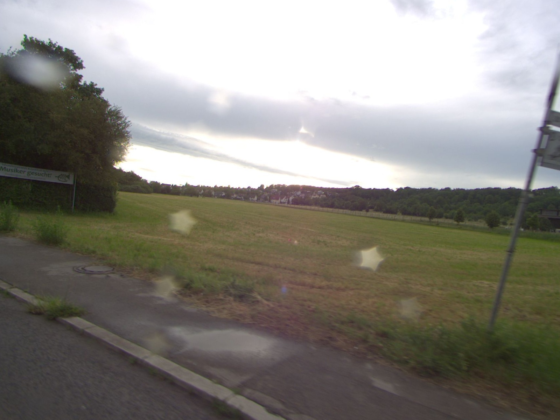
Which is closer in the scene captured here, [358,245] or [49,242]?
[49,242]

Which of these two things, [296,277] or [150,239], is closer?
[296,277]

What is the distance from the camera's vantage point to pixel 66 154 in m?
19.1

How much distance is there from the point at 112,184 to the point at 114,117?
4621mm

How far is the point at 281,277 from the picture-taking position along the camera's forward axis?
7448 millimetres

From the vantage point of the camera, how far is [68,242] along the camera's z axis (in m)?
8.48

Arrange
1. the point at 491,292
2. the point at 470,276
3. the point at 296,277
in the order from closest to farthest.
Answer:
the point at 296,277 → the point at 491,292 → the point at 470,276

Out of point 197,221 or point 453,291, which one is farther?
point 197,221

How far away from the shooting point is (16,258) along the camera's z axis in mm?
6897

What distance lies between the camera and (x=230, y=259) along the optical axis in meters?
9.26

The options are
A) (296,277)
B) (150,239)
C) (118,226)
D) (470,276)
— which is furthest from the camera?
(118,226)

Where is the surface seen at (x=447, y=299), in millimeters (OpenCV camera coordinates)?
(3449, 1778, 6962)

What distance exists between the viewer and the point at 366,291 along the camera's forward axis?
7.17 m

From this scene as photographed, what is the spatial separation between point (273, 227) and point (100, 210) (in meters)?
13.4

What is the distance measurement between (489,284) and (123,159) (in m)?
22.7

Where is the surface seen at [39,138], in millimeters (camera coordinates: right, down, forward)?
(-12630, -3598, 18602)

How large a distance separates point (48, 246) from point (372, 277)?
7.77 m

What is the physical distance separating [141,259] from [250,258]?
9.68 feet

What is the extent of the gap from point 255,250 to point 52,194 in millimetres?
15753

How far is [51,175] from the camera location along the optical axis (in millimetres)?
20182

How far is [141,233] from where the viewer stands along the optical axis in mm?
15383

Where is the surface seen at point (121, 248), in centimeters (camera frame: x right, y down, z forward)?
(-410, 97, 905)

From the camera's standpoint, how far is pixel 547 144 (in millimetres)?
3771
